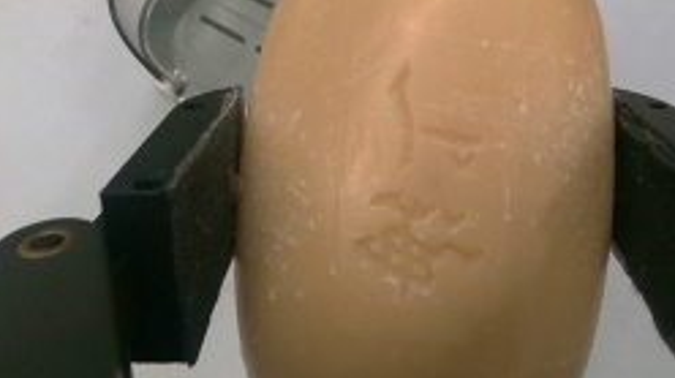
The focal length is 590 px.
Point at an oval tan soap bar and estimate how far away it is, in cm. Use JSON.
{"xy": [425, 159], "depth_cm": 8.1}
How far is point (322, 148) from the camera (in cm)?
8.4
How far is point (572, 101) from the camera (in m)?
0.088
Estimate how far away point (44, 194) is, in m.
0.238
